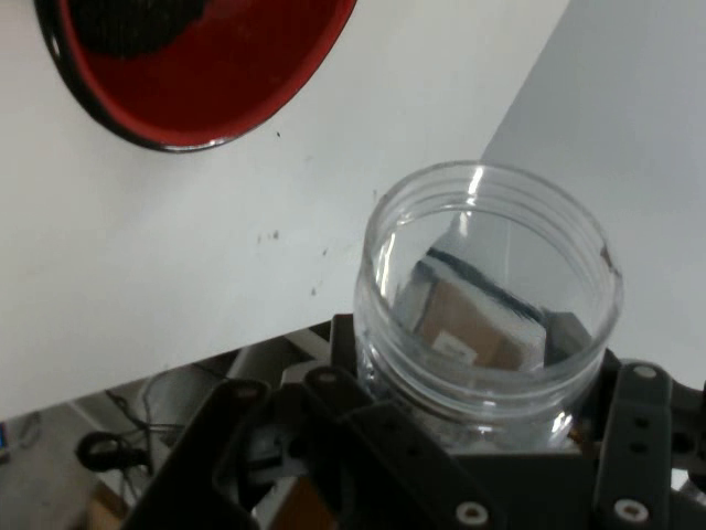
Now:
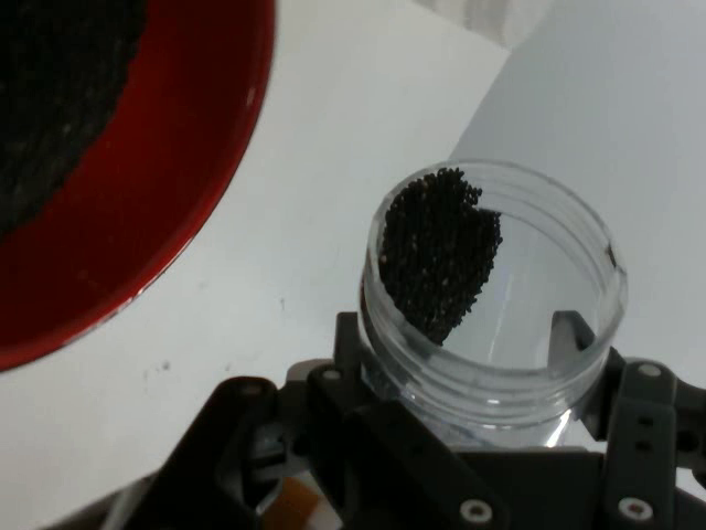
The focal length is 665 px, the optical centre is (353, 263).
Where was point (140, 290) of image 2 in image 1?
[278, 108]
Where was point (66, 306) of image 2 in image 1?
[222, 112]
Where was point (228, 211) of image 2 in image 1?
[333, 85]
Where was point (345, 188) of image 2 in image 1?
[435, 81]
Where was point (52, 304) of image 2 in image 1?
[211, 109]
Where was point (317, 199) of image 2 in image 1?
[409, 88]
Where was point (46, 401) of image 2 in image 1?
[183, 245]
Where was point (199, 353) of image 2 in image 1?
[302, 231]
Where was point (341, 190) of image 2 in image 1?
[431, 83]
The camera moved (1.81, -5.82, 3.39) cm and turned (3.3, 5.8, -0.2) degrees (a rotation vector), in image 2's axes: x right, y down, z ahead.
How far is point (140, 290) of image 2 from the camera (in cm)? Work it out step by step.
In image 1: (278, 108)
Lens distortion: small
Corrected for the turn = (278, 108) rotated by (-3.3, -5.8, 0.2) degrees = (211, 145)
Shift in y = 145 - 290 = -145 px
Pixels from centre = 145 - 263 = -118 px
Depth = (focal length × move down - pixels from centre × move ahead) / shift = (665 × (-5.82) - (-118) × 3.39) / (-145) = (-3870.3 - (-400.02)) / (-145) = -3470.28 / (-145) = 23.9 cm
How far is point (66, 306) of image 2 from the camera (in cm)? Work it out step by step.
In image 1: (222, 112)
Lens distortion: small
Corrected for the turn = (222, 112) rotated by (-3.3, -5.8, 0.2) degrees = (153, 148)
Shift in y = 148 - 306 = -158 px
Pixels from centre = 148 - 263 = -115 px
Depth = (focal length × move down - pixels from centre × move ahead) / shift = (665 × (-5.82) - (-115) × 3.39) / (-158) = (-3870.3 - (-389.85)) / (-158) = -3480.45 / (-158) = 22.0 cm
